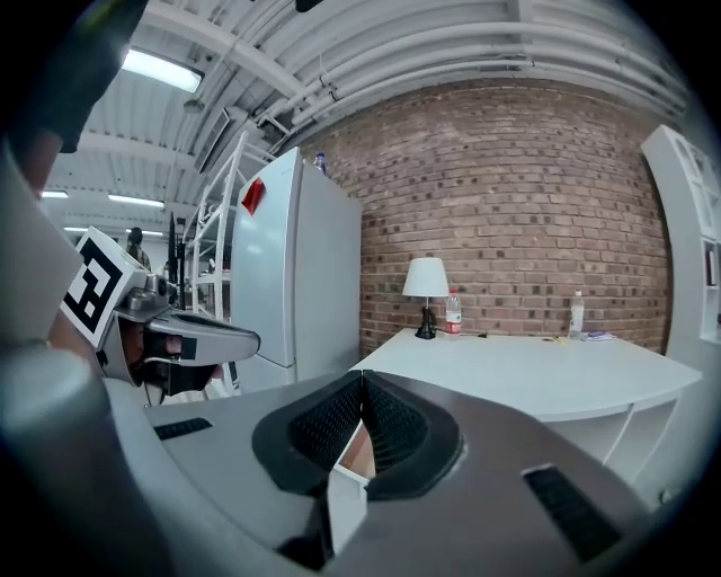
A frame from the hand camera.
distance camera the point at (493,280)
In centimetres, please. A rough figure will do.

roughly 71 cm

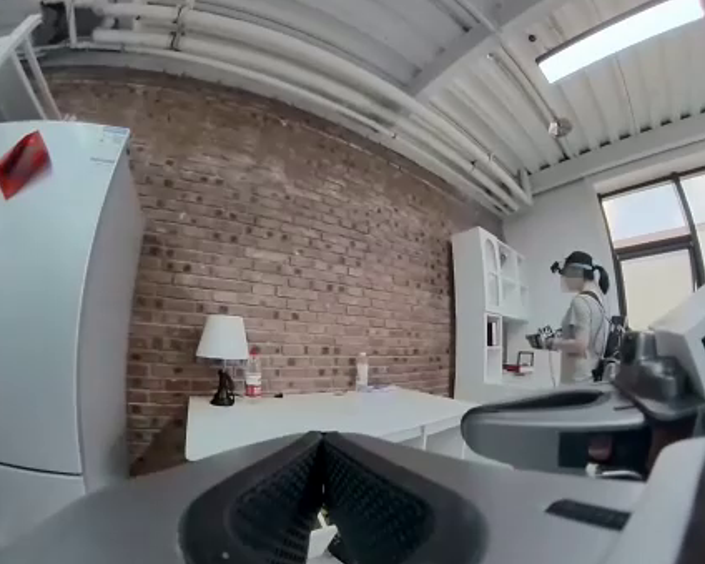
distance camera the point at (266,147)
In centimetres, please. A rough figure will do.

roughly 132 cm

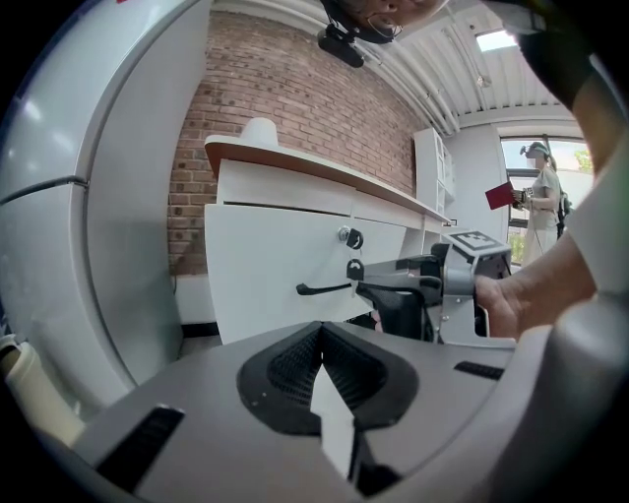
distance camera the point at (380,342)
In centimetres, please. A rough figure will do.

roughly 7 cm

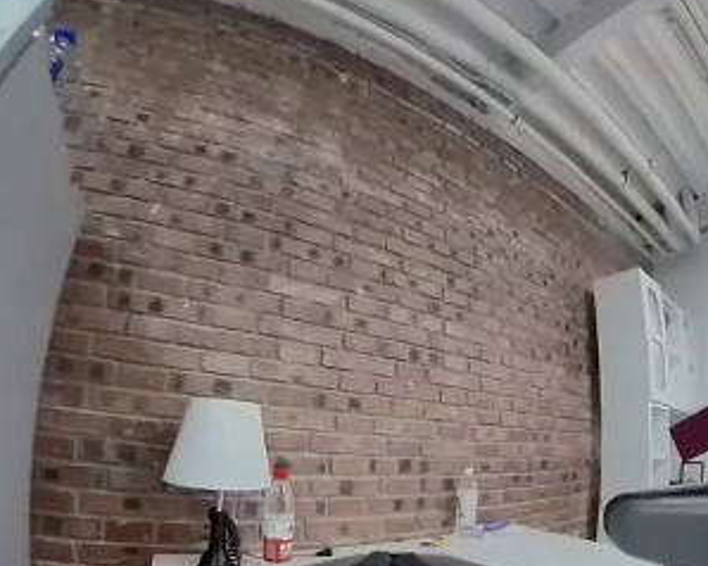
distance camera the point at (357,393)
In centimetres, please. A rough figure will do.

roughly 97 cm

